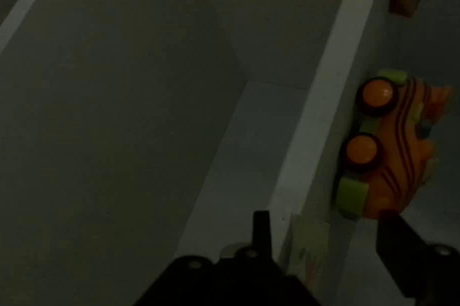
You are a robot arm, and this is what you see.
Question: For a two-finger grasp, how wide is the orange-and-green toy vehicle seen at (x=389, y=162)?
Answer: roughly 7 cm

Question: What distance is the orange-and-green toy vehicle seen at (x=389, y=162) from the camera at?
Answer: roughly 26 cm

